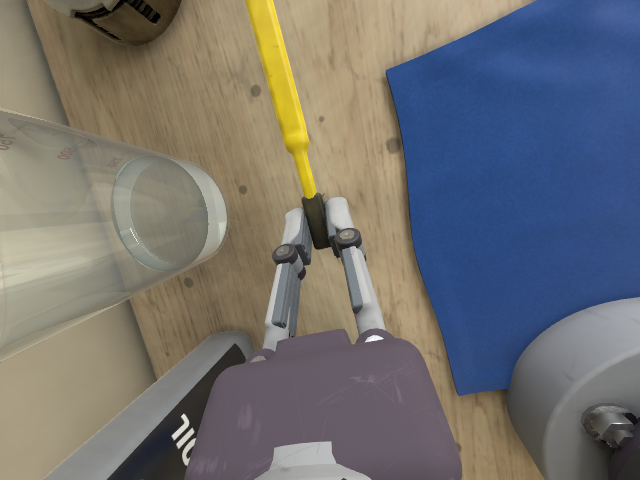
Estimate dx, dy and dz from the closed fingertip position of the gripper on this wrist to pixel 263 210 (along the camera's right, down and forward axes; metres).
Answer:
(-0.050, -0.021, 0.081)

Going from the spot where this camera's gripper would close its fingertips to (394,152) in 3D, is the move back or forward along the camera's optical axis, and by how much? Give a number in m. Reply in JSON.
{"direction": "forward", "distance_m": 0.049}

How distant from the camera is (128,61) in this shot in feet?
0.699

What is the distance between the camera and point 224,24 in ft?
0.620

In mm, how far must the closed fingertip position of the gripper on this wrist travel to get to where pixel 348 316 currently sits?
114

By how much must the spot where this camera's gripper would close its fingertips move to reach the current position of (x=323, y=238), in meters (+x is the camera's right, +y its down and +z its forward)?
(0.003, 0.005, 0.002)

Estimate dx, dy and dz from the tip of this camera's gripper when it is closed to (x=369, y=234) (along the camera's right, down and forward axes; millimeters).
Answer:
(42, 1, 65)

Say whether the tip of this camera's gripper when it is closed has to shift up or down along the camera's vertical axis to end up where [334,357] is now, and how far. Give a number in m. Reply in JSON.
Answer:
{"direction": "down", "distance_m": 0.034}

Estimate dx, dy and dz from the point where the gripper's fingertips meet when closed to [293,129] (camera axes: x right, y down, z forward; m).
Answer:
(-0.013, -0.053, -0.005)

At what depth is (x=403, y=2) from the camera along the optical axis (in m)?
0.161

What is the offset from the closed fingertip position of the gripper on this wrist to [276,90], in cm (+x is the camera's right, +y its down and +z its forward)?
(-2.2, -7.3, -0.7)

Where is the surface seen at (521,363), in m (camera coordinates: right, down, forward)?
(0.155, 0.095, 0.179)

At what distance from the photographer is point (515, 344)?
0.181m

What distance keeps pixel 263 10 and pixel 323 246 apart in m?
0.125

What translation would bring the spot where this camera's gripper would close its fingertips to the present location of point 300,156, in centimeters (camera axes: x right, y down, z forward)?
(-1.0, -3.9, -0.3)

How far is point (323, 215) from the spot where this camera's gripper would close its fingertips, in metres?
0.008

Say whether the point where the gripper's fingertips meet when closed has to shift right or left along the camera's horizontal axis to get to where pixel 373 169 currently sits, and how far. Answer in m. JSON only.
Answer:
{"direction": "right", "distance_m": 0.043}

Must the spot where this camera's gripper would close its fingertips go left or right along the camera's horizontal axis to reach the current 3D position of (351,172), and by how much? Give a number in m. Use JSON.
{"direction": "right", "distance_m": 0.026}
